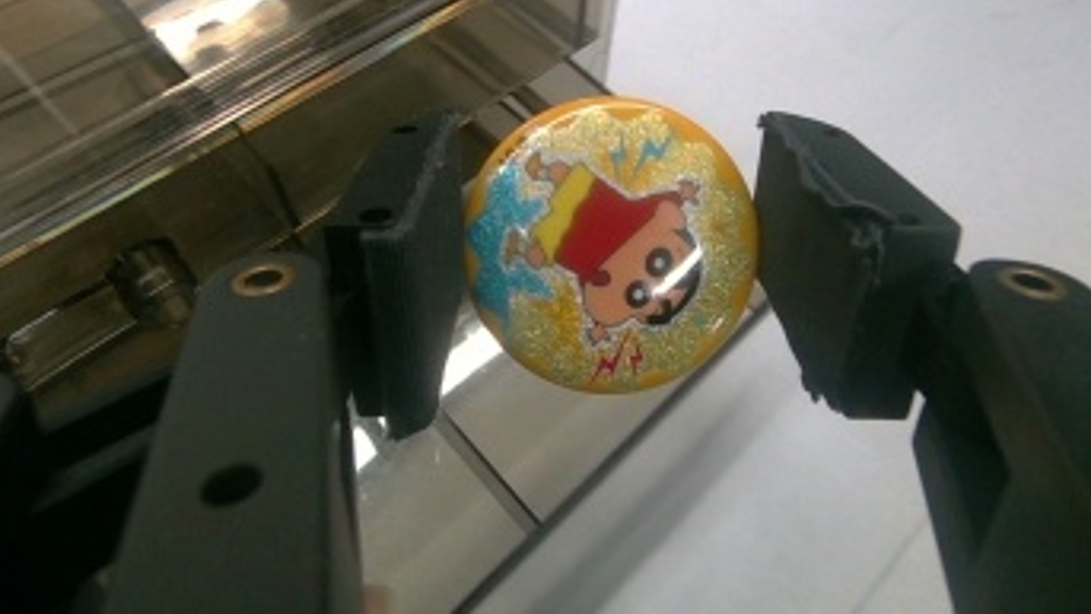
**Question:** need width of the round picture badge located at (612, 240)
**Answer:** It's about 4.1 centimetres across.

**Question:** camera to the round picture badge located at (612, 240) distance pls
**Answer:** 9.4 centimetres or so.

